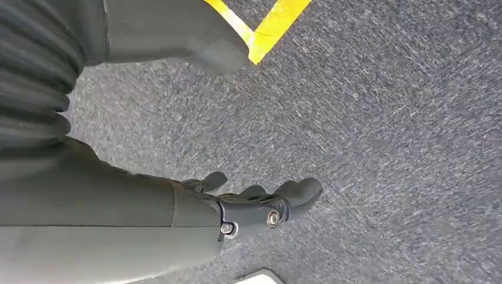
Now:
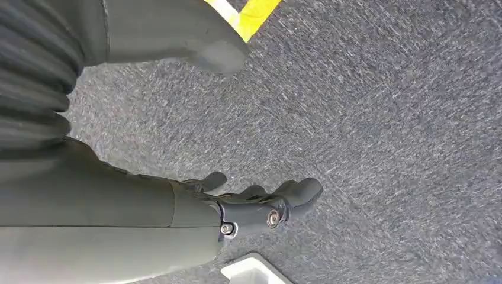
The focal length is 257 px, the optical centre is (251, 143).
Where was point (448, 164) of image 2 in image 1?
[471, 185]
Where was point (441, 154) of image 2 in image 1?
[463, 174]
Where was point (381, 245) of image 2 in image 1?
[399, 267]
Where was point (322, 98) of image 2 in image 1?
[337, 115]
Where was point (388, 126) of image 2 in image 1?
[405, 144]
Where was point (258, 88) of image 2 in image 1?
[272, 105]
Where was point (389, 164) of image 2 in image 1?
[406, 183]
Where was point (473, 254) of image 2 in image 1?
[499, 281]
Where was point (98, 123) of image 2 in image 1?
[114, 136]
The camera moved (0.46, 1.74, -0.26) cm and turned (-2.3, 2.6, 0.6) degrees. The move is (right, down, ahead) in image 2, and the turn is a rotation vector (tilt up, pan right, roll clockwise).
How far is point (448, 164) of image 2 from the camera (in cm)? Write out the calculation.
In image 1: (471, 185)
Lens distortion: small
Corrected for the turn = (471, 185) rotated by (2.3, -2.6, -0.6) degrees = (451, 171)
Parallax in y = 171 − 164 = 7 px, too small to triangulate
Depth by eye ≈ 67.4 cm
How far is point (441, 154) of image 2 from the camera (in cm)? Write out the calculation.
In image 1: (463, 174)
Lens distortion: small
Corrected for the turn = (463, 174) rotated by (2.3, -2.6, -0.6) degrees = (444, 161)
Parallax in y = 161 − 154 = 7 px, too small to triangulate
Depth by eye ≈ 66.4 cm
